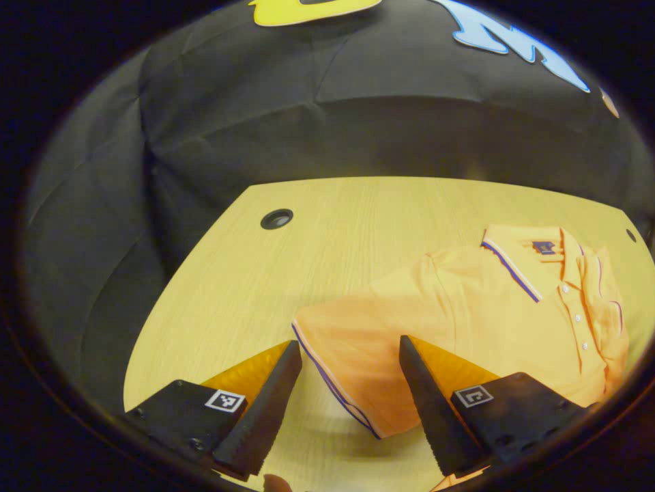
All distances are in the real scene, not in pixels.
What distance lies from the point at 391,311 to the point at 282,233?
0.216 metres

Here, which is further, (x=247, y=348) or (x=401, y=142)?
(x=401, y=142)

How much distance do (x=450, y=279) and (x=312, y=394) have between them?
7.64 inches

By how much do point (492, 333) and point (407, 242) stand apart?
0.172 metres

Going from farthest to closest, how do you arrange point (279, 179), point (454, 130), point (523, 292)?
1. point (279, 179)
2. point (454, 130)
3. point (523, 292)

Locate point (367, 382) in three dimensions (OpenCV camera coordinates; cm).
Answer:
(2.9, 12.4, 14.2)

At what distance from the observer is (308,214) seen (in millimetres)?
369

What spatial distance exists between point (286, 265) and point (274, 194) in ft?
0.798

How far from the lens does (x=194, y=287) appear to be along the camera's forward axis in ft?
0.901

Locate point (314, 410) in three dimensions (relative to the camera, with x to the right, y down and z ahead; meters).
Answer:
(-0.015, 0.150, 0.129)

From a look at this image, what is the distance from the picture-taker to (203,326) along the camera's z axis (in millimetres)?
221

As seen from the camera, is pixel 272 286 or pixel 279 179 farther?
pixel 279 179

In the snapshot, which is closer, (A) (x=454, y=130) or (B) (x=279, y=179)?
(A) (x=454, y=130)

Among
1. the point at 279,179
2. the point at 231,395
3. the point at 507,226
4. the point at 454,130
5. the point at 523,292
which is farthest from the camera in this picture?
the point at 279,179

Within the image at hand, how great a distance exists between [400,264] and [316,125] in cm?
36.9

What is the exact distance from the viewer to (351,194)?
403mm

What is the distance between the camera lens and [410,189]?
387mm

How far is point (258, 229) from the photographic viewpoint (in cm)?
36.0

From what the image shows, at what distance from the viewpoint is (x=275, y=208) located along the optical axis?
1.335ft

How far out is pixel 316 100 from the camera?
1.188 feet

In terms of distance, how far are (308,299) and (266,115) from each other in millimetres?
458

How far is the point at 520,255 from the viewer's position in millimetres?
203

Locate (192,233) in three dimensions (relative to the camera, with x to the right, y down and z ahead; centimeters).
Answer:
(-51.8, -5.6, 72.2)
